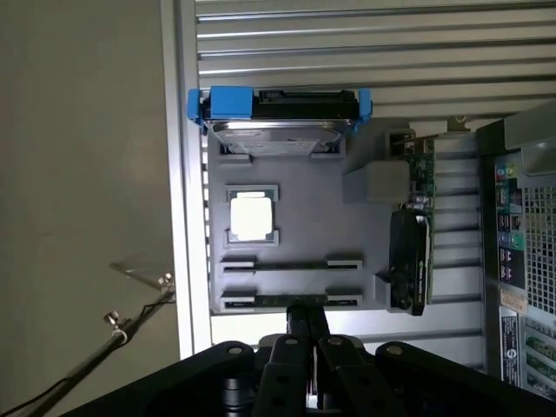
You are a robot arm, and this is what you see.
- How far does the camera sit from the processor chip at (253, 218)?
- 35.0 centimetres
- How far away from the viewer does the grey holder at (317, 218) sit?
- 36.4 centimetres
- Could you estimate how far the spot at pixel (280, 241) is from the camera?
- 36.4 centimetres
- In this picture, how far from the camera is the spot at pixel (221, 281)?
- 36.5 centimetres
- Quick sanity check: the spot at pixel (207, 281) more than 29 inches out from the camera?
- no
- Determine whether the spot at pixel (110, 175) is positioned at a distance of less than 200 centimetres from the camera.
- yes
